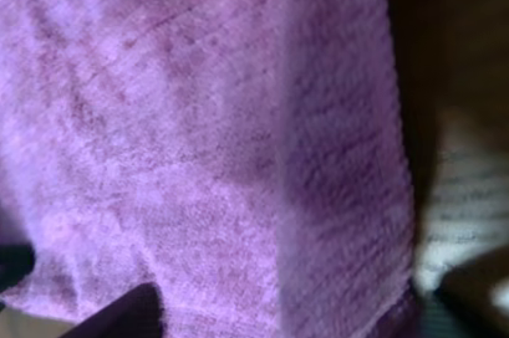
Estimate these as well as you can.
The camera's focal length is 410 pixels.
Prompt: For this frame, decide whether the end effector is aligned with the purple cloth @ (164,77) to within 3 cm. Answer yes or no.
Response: no

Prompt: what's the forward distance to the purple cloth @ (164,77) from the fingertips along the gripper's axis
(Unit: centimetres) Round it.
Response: About 5 cm along the axis.

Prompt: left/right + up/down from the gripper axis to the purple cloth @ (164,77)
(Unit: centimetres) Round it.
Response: Shift 4 cm left and 4 cm up.

